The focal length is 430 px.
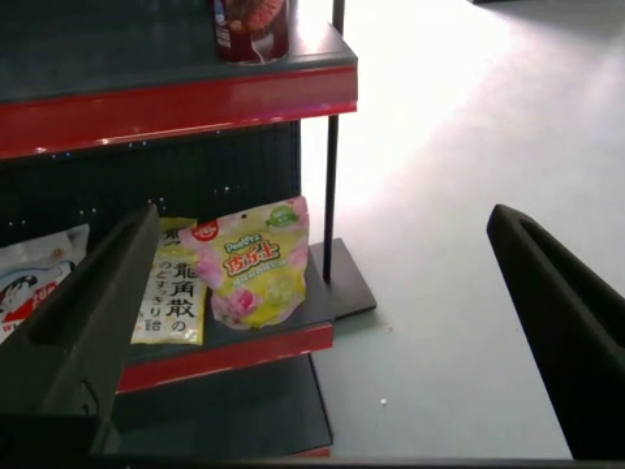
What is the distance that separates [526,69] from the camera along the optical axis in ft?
7.773

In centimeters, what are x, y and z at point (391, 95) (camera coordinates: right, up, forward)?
(38.8, 67.8, 212.9)

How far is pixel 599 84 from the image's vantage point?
2.302 metres

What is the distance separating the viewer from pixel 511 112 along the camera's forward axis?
2090mm

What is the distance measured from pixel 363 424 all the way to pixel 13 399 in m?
1.173

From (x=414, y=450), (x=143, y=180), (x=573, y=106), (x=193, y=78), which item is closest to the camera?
(x=193, y=78)

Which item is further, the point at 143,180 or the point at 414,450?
the point at 414,450

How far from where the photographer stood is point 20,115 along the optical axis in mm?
317

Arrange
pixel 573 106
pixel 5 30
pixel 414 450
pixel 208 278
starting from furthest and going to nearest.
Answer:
pixel 573 106 → pixel 414 450 → pixel 208 278 → pixel 5 30

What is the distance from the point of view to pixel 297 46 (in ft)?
1.278

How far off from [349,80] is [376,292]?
1071 millimetres

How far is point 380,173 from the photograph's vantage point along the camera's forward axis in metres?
1.758

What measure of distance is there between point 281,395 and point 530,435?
66.4 cm

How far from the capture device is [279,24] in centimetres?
35.1

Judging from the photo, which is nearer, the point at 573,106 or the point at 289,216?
the point at 289,216

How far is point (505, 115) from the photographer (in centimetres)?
207.9

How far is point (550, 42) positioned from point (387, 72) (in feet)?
3.598

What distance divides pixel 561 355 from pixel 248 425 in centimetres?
97.6

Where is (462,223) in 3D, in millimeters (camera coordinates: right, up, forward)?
(553, 39, 1606)

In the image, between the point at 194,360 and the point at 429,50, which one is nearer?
the point at 194,360

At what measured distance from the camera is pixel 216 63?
360mm

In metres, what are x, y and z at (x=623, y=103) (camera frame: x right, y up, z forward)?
(1.534, 0.648, 2.203)

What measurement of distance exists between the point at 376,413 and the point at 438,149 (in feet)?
3.868
